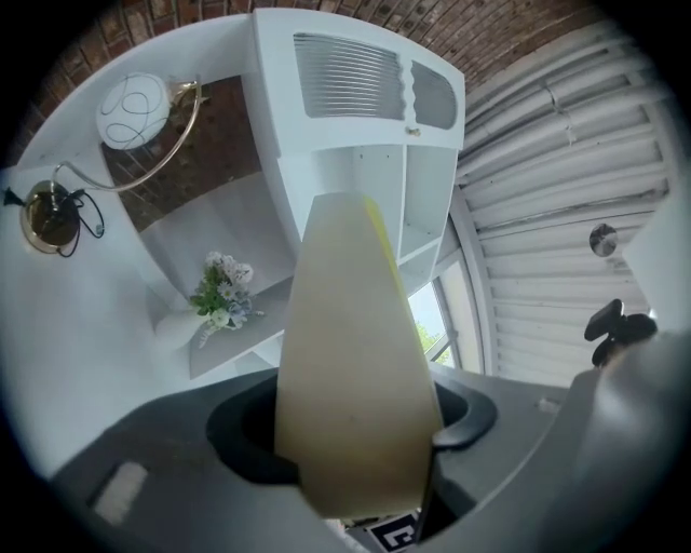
- what depth is the surface at (388, 158) at
- 0.391 m.
- The surface at (282, 328) or the surface at (454, 280), farther from camera?
- The surface at (454, 280).
- what's the real distance the surface at (230, 212) to the surface at (476, 364)
- 2.794 m.
- farther from camera: the surface at (251, 165) or the surface at (476, 364)?
- The surface at (476, 364).
